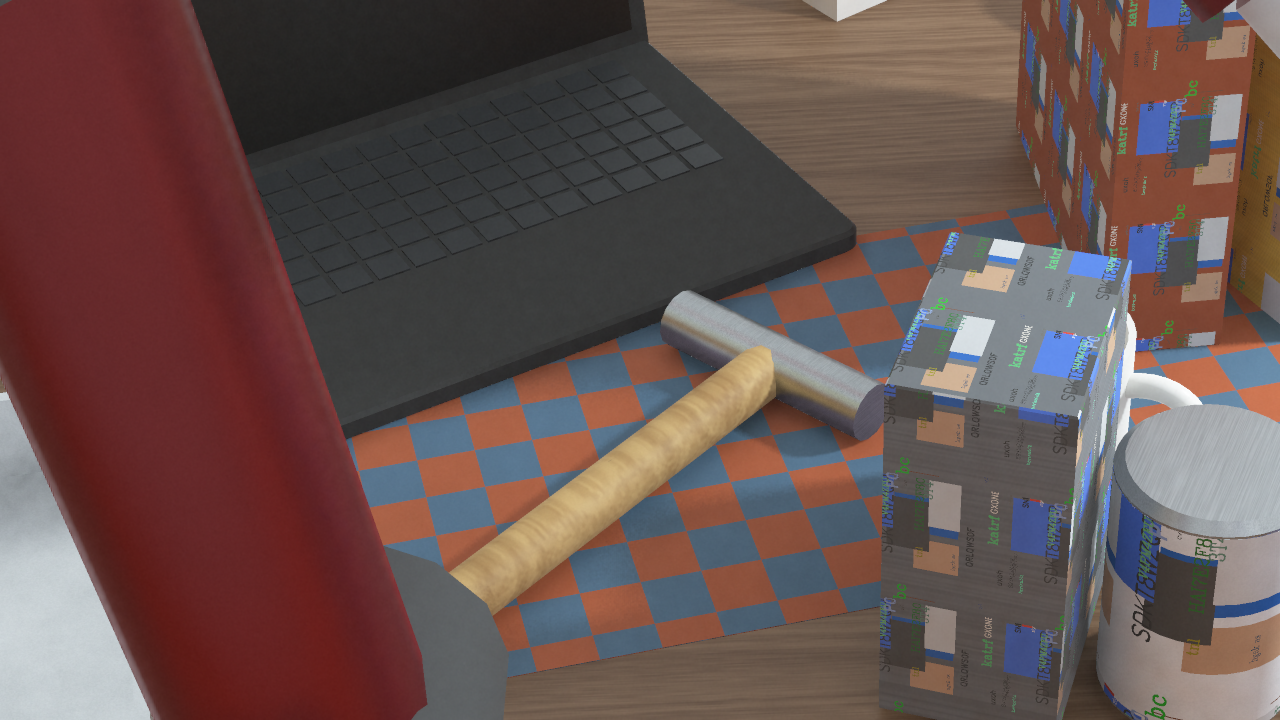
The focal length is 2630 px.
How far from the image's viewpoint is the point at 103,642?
105.9 centimetres

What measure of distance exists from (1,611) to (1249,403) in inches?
21.22

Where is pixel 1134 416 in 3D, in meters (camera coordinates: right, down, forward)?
(0.215, 0.025, 1.147)

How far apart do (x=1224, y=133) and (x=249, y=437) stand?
59.6 cm

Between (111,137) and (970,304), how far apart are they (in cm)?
43.9

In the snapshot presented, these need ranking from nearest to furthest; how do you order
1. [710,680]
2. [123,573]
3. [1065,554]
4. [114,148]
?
[114,148] → [123,573] → [1065,554] → [710,680]

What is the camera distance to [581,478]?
109.2cm

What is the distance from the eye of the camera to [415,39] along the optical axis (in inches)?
52.19

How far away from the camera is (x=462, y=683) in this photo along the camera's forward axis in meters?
0.747

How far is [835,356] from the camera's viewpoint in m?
1.190

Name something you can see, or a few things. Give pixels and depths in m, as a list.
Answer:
- box (999, 479): 0.926 m
- hammer (676, 438): 1.113 m

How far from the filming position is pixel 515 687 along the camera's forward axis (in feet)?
3.389

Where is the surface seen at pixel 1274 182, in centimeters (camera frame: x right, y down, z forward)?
(28.0, -7.8, 116.2)

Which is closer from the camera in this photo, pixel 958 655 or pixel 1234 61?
pixel 958 655

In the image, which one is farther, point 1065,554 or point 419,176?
point 419,176

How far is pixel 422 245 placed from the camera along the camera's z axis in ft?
4.103

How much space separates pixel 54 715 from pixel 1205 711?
0.441 metres

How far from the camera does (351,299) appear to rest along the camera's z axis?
122.0 cm
